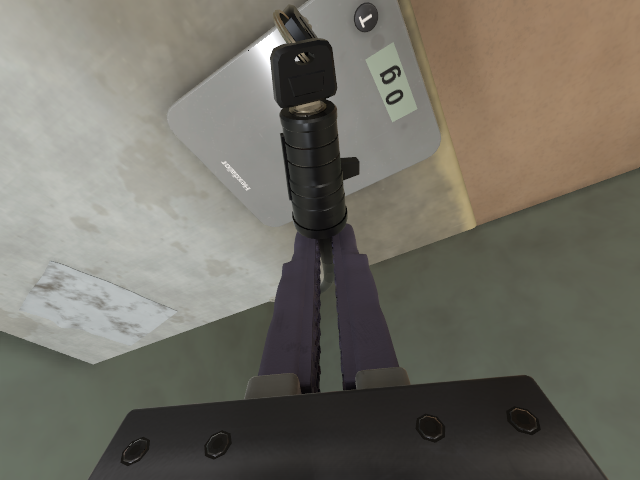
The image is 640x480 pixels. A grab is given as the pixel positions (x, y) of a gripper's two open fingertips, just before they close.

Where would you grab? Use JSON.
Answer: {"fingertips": [[259, 121], [385, 118]]}

